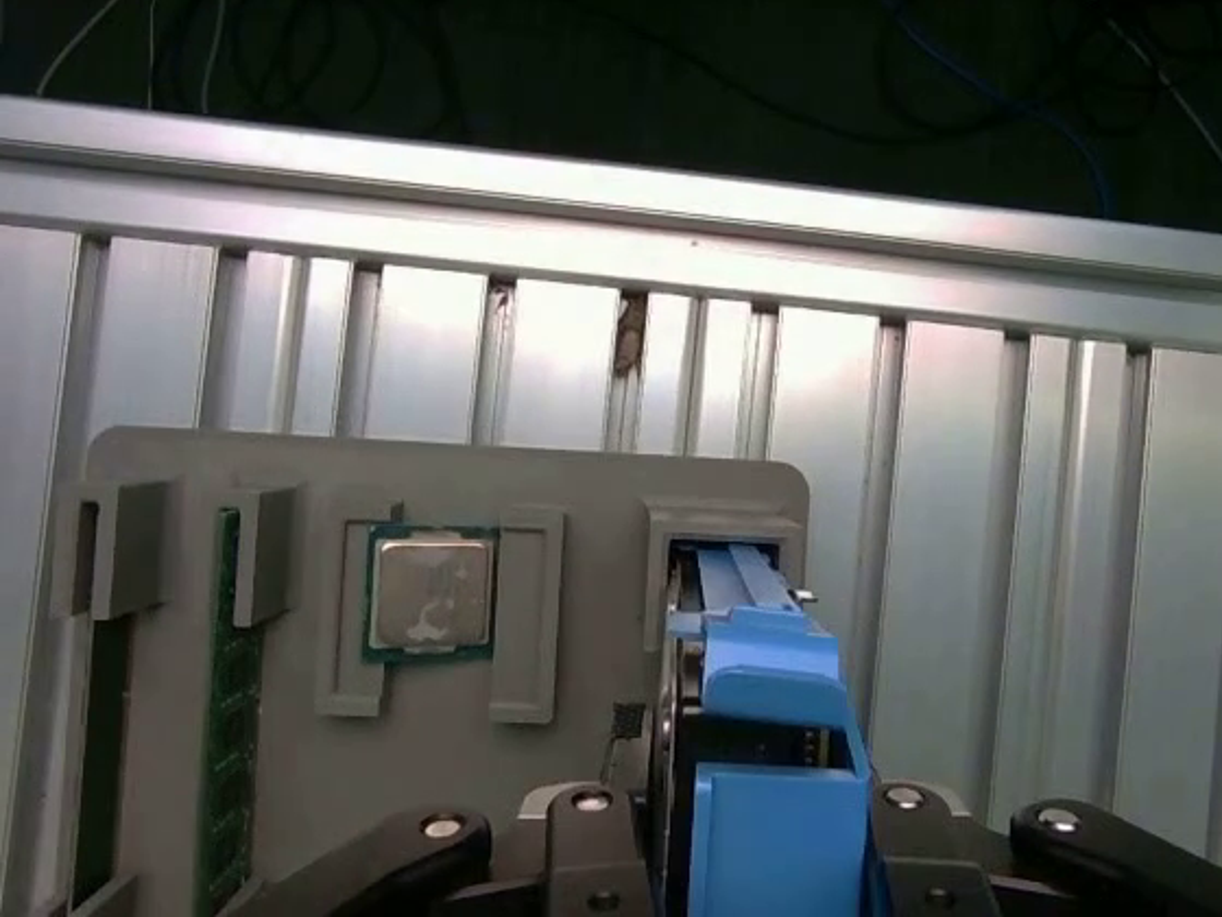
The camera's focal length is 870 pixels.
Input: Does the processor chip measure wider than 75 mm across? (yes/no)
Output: No.
